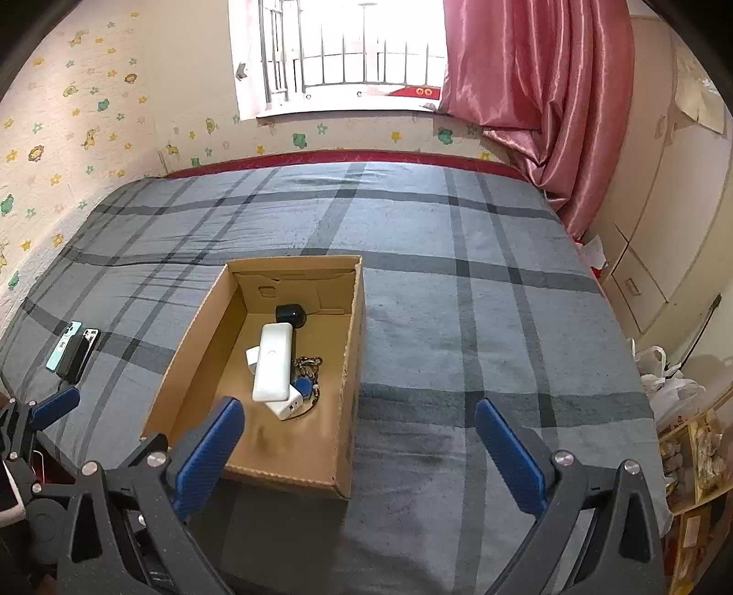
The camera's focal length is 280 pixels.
| the surface at (289,400) depth from viewpoint | 33.4 cm |
| camera depth of the surface at (294,150) | 121.7 cm |
| sensor-to-surface at (252,153) distance | 123.8 cm |
| viewer distance to the surface at (492,217) | 67.0 cm |
| the surface at (168,132) or the surface at (336,509) in front | The surface at (336,509) |
| the surface at (305,139) camera range | 117.2 cm |
